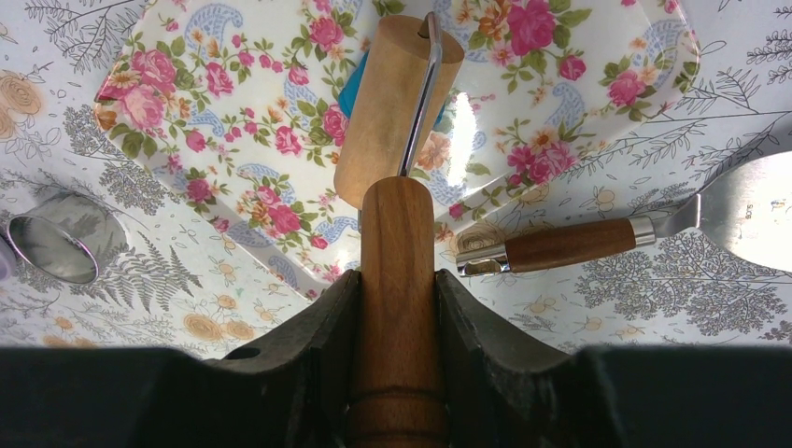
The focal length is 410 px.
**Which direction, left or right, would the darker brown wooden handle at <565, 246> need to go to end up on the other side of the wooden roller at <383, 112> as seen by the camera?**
left

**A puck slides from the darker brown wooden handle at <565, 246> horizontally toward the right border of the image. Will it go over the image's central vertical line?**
no

